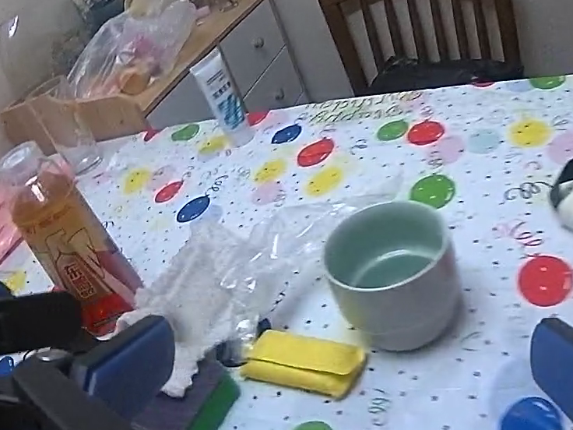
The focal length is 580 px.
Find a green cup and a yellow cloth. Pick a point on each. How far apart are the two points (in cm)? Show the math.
Green cup: pixel (421, 295), depth: about 35.8 cm
Yellow cloth: pixel (282, 358), depth: about 39.9 cm
Gap in the image plane: about 10.7 cm
Depth gap = 39.9 - 35.8 = 4.1 cm
Distance = sqrt(gap in the image plane^2 + depth gap^2) = sqrt(10.7^2 + 4.1^2) = 11.5 cm
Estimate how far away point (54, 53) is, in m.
1.020
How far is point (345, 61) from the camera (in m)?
1.395
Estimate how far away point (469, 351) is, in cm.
37.8
